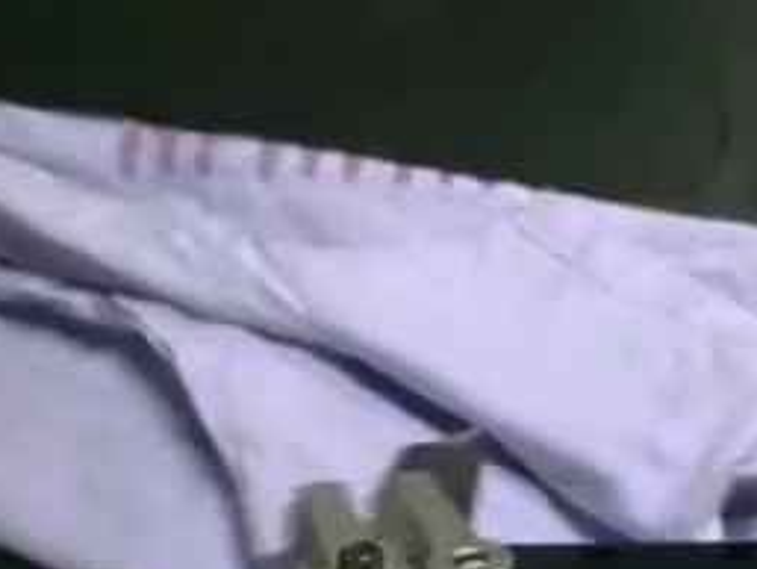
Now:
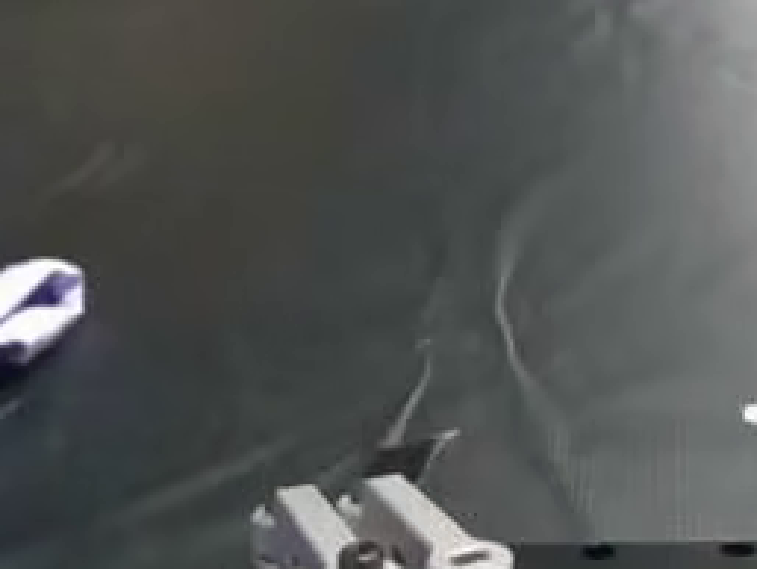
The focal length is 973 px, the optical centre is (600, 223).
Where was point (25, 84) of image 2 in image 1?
out of view
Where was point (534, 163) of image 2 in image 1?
out of view
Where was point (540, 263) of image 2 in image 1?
out of view
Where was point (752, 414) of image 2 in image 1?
out of view
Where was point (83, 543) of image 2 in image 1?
hidden
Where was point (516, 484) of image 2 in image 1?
out of view
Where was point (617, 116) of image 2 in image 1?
out of view
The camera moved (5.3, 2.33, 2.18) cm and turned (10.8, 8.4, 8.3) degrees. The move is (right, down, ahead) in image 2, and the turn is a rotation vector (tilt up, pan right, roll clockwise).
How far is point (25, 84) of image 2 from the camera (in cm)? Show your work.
In image 1: out of view, so can't triangulate
Depth by eye ≈ 53.3 cm
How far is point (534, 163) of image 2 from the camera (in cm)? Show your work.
In image 1: out of view, so can't triangulate
Depth by eye ≈ 43.3 cm
